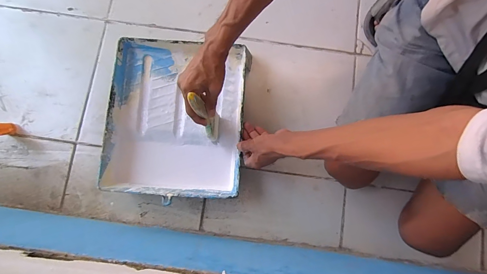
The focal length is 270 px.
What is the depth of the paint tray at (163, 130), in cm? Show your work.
Edge pixels: (168, 40), (168, 205)
Physical span ≈ 37.3 cm
Apparent span = 205 - 40 = 165 px
Depth = focal length × physical span / apparent span = 270 × 37.3 / 165 = 61.0 cm
